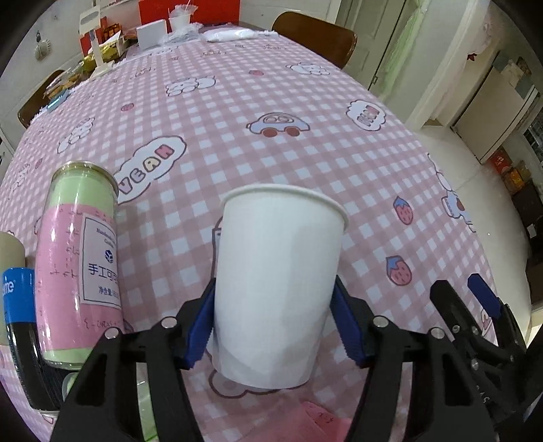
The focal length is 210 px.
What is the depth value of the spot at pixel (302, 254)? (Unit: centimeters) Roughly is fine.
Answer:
Somewhere near 8 cm.
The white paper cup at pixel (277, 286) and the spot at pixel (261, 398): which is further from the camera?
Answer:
The spot at pixel (261, 398) is farther.
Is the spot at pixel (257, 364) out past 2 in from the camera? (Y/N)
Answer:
Y
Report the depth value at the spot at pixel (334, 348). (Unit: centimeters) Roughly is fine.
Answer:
It's roughly 13 cm from the lens.
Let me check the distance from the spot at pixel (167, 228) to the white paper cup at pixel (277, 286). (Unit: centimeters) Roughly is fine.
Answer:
11 cm or so.
